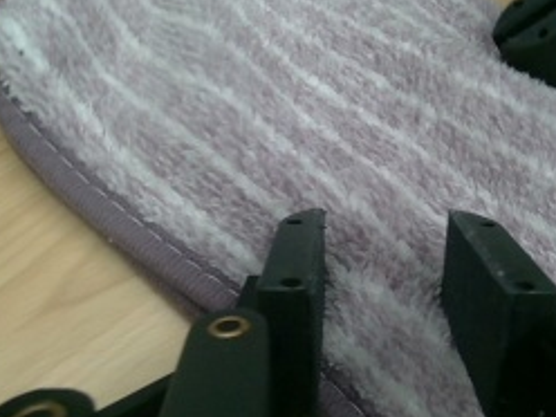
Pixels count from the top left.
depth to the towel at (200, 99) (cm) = 13.1
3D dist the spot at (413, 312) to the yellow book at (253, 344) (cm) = not in frame
